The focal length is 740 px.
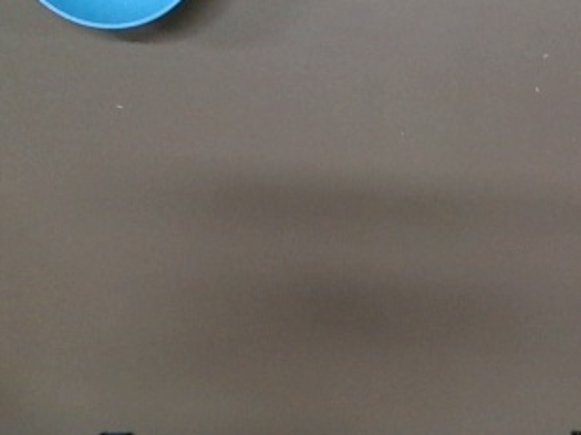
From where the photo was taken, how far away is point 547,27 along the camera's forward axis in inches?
19.25

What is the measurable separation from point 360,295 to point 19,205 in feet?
0.864

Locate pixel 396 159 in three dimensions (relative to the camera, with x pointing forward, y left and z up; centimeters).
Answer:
(52.9, -7.8, 4.2)

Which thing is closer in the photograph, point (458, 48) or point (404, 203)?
point (458, 48)

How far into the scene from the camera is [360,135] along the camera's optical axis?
52.9 centimetres

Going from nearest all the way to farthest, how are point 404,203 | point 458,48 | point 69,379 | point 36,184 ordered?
point 458,48
point 404,203
point 36,184
point 69,379

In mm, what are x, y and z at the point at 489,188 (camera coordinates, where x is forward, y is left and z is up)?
(524, -146, 21)

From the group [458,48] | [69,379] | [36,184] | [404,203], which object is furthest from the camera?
[69,379]

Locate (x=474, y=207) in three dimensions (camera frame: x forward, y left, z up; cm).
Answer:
(53.0, -13.6, 0.8)

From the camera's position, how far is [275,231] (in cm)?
55.7

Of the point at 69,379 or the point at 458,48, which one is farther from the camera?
the point at 69,379

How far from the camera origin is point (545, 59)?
495mm

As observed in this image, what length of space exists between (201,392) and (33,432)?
0.142 metres

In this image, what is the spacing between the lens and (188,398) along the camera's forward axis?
60.3cm

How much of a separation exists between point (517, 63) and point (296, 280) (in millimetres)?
230

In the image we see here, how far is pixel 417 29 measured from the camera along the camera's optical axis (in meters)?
0.504

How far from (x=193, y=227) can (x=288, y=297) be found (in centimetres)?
8.8

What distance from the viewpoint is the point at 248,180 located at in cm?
55.0

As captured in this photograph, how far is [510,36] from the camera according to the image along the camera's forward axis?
0.495 m

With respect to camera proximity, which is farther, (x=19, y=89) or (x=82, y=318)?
(x=82, y=318)

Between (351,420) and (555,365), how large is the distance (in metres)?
0.166

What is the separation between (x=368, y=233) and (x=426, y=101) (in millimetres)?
108

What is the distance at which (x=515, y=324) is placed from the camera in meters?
0.547
